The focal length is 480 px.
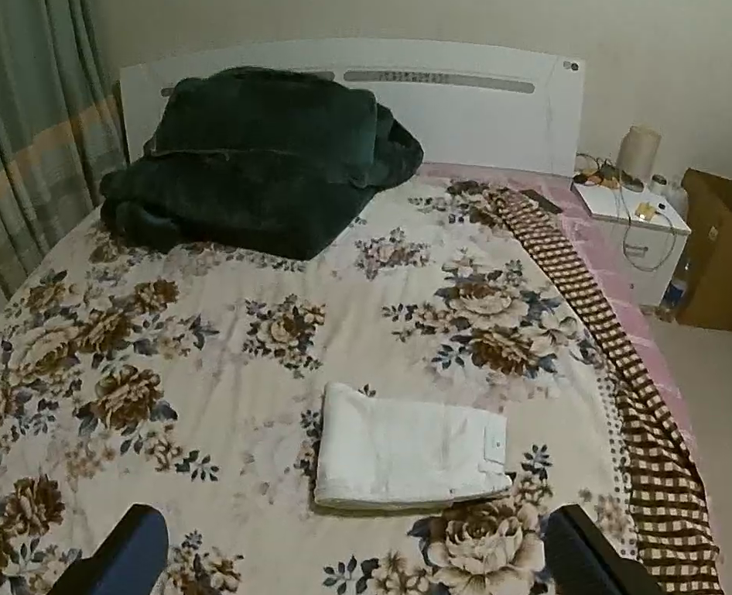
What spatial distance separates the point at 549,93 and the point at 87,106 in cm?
173.3

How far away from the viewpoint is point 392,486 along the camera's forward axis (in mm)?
679

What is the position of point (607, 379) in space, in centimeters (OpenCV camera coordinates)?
(49.2, 15.1, 87.4)

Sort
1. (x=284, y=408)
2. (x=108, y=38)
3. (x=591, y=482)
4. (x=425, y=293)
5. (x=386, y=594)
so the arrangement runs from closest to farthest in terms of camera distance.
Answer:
(x=386, y=594) → (x=591, y=482) → (x=284, y=408) → (x=425, y=293) → (x=108, y=38)

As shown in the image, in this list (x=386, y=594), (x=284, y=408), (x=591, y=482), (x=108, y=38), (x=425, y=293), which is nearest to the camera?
(x=386, y=594)

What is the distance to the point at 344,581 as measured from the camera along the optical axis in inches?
23.39

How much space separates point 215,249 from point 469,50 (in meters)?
1.118

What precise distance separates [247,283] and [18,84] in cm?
110.6

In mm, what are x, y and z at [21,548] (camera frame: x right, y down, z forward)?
(-609, 408, 584)

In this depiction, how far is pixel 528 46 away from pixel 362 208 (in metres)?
0.910

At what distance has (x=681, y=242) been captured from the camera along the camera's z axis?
1.540 meters

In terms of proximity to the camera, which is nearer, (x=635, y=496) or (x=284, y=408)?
(x=635, y=496)

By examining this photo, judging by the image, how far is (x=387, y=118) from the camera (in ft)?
5.233

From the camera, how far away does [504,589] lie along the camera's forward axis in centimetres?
57.5

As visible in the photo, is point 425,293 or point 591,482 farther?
point 425,293

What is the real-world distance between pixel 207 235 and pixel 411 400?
2.465ft

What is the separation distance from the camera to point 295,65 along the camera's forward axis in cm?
160.9

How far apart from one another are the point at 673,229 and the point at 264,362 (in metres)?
1.531

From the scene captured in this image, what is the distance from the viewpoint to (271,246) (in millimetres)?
1219

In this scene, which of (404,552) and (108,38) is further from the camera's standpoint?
(108,38)

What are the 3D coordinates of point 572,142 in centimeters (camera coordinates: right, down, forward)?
(78.2, -61.8, 165.3)

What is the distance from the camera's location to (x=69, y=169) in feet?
4.940

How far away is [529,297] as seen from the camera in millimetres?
1086
